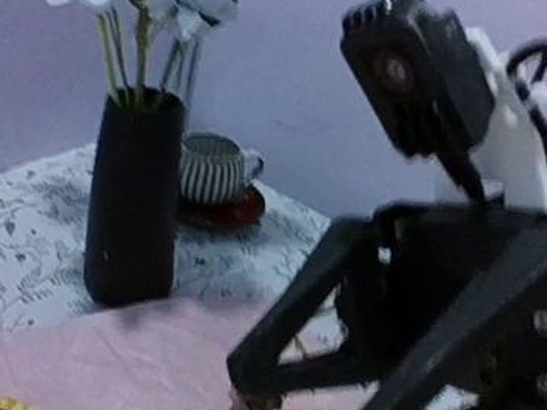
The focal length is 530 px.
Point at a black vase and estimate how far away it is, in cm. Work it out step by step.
Pixel: (128, 261)
Edges: (90, 196), (178, 202)
Size in the image = √((178 - 90)² + (202 - 196)²) = 88 px
True size ≈ 8.4 cm
Depth = focal length · true size / size in the image = 530 · 8.4 / 88 = 50.6 cm
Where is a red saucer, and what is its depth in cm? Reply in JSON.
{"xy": [228, 216], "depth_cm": 68.7}
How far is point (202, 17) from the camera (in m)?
0.387
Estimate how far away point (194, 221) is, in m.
0.669
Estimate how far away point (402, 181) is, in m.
0.771
